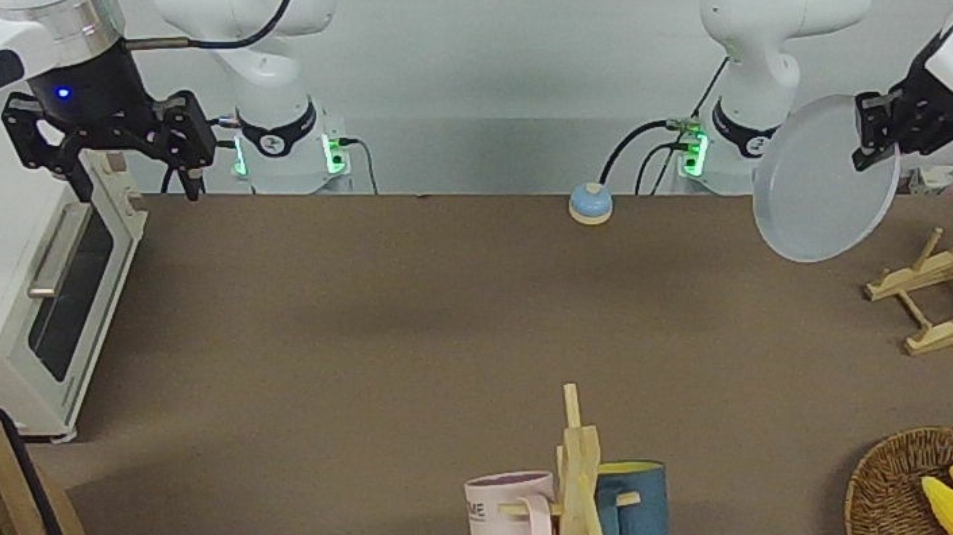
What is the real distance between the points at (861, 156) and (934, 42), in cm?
14.8
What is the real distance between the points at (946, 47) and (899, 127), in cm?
13.7
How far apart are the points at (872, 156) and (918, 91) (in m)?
0.106
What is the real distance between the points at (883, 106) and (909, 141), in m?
0.072
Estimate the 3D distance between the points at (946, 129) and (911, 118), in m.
0.065
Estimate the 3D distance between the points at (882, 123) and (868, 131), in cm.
3.6
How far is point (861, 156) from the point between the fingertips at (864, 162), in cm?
2.6
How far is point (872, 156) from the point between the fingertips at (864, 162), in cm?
3.1
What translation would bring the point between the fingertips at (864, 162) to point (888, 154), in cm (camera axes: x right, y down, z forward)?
1.2, -0.1, -3.2
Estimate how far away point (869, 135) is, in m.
0.822
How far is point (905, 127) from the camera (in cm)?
80.8
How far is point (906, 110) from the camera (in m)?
0.789
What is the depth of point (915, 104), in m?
0.785
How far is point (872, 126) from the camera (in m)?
0.807
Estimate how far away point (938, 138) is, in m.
0.839
